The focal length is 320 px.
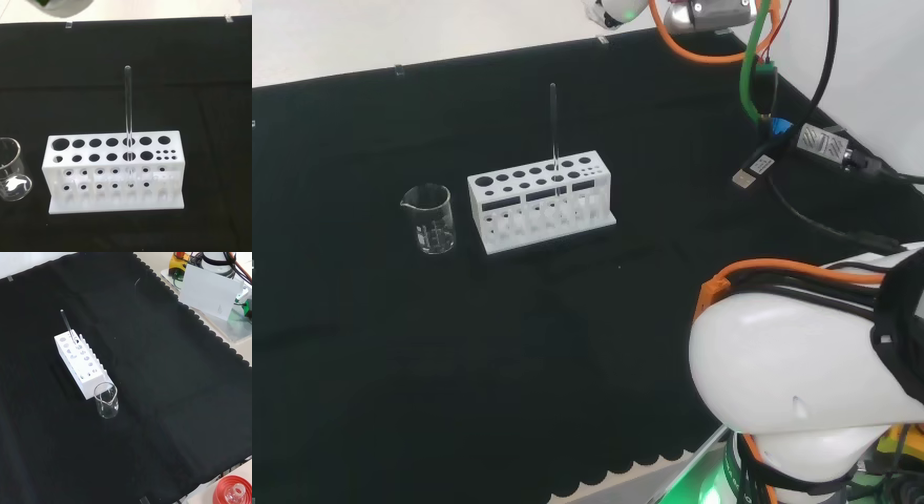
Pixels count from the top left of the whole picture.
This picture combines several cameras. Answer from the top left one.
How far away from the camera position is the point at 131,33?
97.4 centimetres

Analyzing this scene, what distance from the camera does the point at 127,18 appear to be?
1.045 m

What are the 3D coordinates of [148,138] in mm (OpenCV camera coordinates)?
(40, 22, 553)

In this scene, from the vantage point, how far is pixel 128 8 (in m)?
1.096

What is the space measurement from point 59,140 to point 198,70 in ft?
1.433

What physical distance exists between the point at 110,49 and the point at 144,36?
0.395 feet

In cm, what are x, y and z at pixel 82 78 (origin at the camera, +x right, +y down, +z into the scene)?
(-11.1, -12.2, 82.2)

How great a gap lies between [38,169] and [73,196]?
0.109m

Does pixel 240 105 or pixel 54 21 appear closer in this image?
pixel 240 105

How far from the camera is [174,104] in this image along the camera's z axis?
740 millimetres

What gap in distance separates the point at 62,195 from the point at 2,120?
27.3 centimetres

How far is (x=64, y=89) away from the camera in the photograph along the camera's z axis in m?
0.791

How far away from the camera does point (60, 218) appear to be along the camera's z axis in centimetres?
54.4

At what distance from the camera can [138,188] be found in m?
0.549

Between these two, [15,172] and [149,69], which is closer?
[15,172]

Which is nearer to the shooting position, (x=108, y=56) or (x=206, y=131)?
(x=206, y=131)

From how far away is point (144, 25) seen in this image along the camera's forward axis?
1011 millimetres
